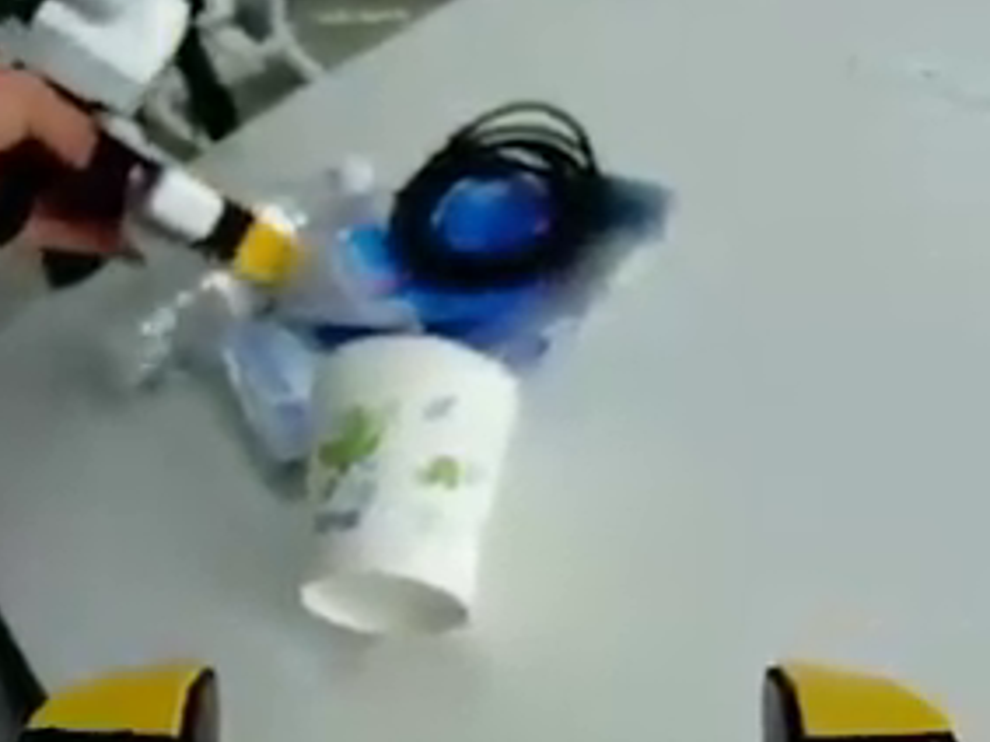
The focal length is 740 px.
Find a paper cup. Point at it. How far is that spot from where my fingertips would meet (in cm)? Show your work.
Where the fingertips would meet: pixel (527, 646), depth: about 12.8 cm
Paper cup: pixel (411, 407), depth: about 22.8 cm
Ahead = object depth - fingertip depth = 22.8 - 12.8 = 10.0 cm
Right of the fingertips: about -2.8 cm
Down from the fingertips: about -3.5 cm
Straight-line distance = sqrt(ahead^2 + right^2 + down^2) = sqrt(10.0^2 + (-2.8)^2 + (-3.5)^2) = 11.0 cm
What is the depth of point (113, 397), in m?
0.372
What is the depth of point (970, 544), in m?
0.197
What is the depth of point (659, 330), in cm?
30.8
